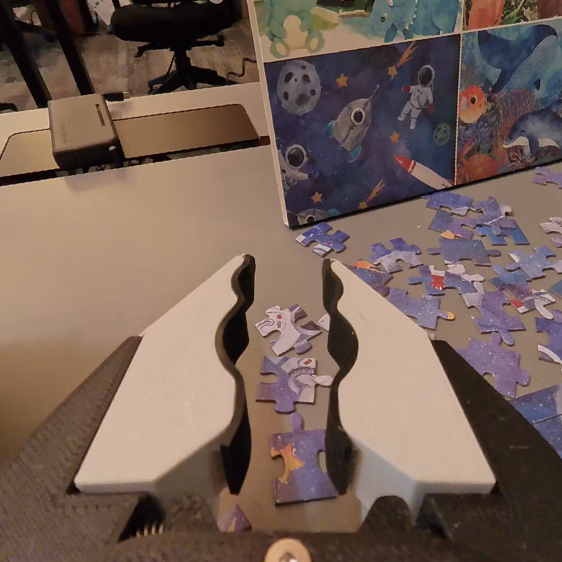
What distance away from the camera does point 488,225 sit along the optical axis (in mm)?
293

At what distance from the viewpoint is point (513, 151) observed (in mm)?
336

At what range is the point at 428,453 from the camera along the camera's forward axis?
6.6 cm

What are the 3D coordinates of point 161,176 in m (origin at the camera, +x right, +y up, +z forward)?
(-0.109, 0.095, 0.370)

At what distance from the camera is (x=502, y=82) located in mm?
309

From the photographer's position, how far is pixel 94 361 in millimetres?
225

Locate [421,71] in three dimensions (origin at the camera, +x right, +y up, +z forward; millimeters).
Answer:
(102, 150, 286)

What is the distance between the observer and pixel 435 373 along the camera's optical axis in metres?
0.08

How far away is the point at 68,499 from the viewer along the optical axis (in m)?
0.06

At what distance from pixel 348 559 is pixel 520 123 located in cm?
37.9

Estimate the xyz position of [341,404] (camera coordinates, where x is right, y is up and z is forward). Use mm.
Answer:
(12, -25, 76)

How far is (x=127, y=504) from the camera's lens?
0.06 m

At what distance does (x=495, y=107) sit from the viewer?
31.5 centimetres
